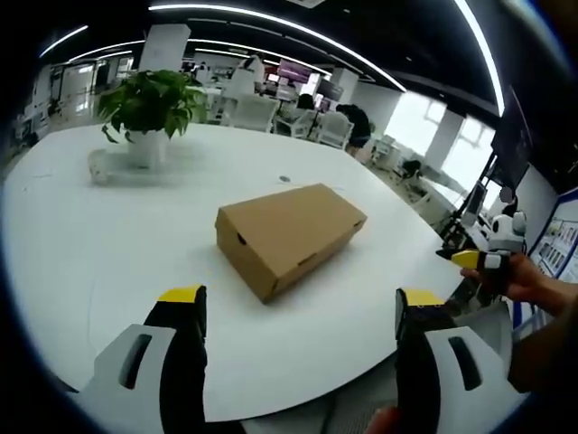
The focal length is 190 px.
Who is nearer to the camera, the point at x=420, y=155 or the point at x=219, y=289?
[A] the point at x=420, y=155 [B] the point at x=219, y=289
B
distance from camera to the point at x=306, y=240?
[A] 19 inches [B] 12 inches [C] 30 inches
B
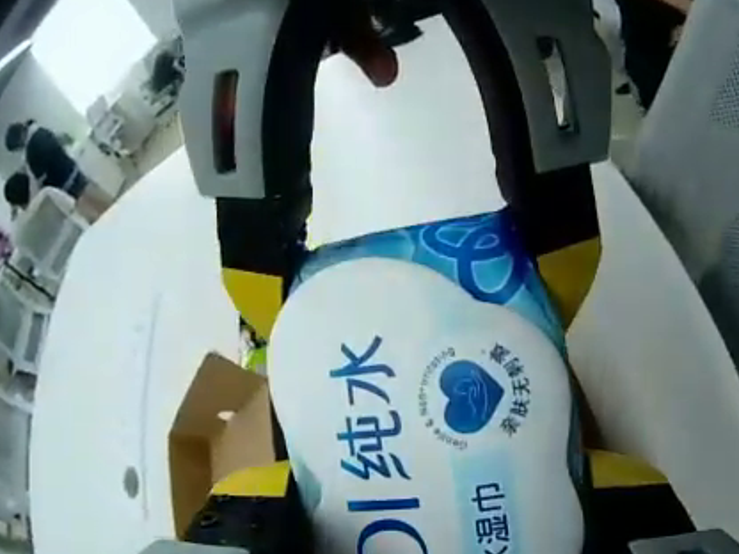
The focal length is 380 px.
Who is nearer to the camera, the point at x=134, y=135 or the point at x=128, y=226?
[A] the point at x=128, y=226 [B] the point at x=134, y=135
A
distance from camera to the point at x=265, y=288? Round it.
4 inches.
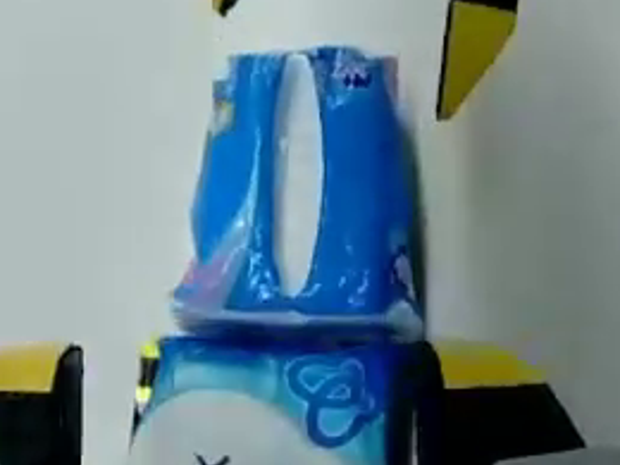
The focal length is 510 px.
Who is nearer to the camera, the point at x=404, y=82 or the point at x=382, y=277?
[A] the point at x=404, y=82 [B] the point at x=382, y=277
B
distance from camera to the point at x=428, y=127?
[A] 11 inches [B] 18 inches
A
